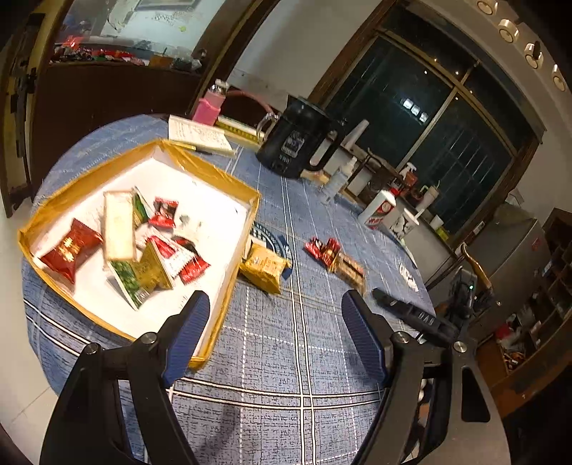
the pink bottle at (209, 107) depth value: 62cm
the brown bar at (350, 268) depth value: 43cm
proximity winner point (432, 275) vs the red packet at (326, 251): the red packet at (326, 251)
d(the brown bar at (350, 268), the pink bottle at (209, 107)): 64cm
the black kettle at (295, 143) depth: 59cm
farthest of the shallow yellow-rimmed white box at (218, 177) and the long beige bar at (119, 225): the shallow yellow-rimmed white box
